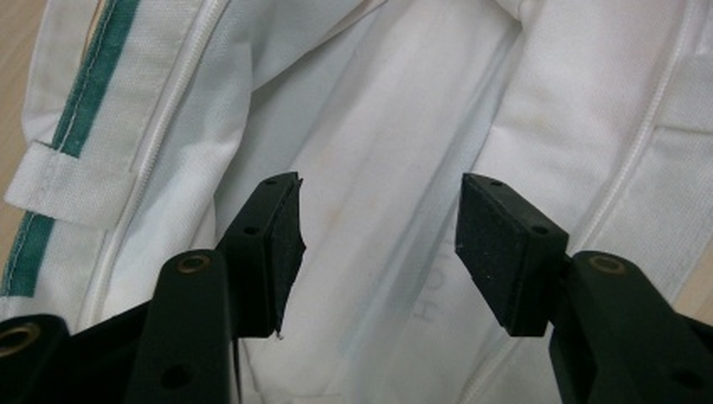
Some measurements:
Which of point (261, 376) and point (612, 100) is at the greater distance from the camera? point (261, 376)
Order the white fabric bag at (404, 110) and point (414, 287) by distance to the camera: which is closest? point (414, 287)
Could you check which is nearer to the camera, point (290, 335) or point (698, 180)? point (698, 180)
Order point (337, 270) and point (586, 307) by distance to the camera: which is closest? point (586, 307)
